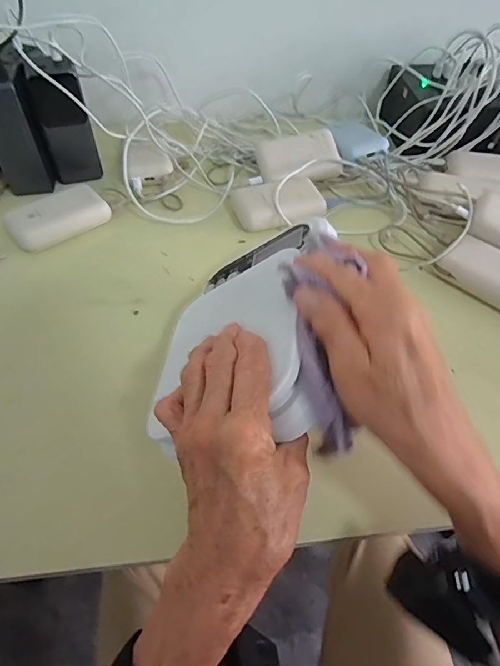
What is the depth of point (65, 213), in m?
0.470
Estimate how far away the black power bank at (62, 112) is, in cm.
51.4
